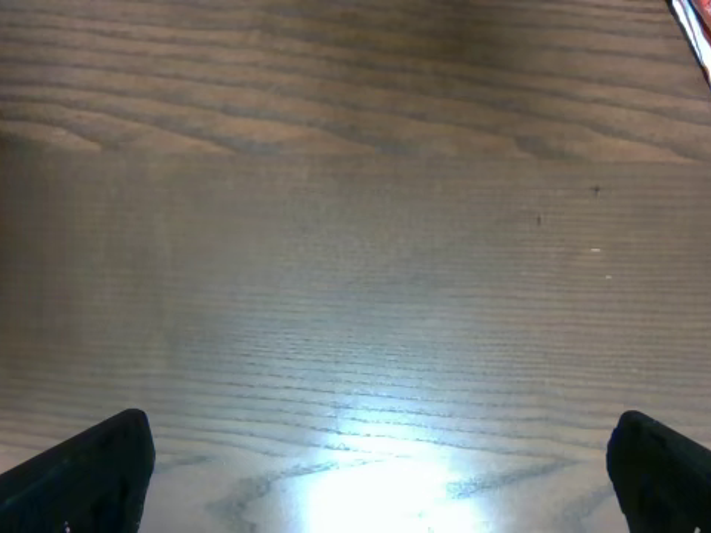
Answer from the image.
If you stretched a string from the spot at (3, 188) straight to the spot at (21, 478), how long would it be? Roughly is fine. Reply in plain English. -> 11 inches or so.
Estimate how far from the lens the spot at (513, 165) is. Roughly is fine. Reply in plain English. -> 11 inches, roughly.
For this image, determine the depth of the spot at (21, 478). Roughly is fine. Reply in plain English. -> Looks like 3 inches.
